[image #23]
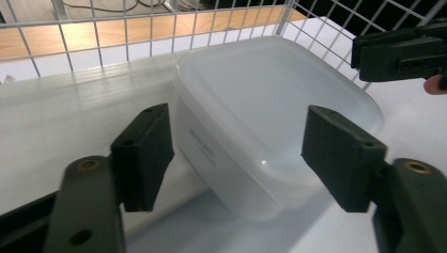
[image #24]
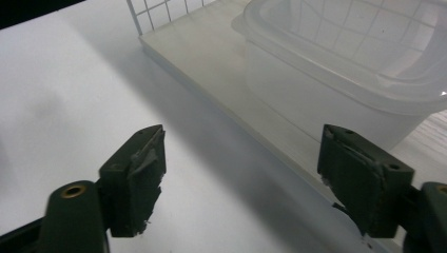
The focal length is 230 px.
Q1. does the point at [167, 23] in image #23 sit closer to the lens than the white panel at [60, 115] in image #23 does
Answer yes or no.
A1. no

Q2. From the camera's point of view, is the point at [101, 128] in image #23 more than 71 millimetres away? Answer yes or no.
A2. yes

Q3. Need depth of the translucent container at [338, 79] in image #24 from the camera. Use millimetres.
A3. around 112 millimetres

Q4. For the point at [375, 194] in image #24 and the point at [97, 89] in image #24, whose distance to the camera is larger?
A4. the point at [97, 89] in image #24

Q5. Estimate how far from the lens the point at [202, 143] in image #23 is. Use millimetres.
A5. around 146 millimetres

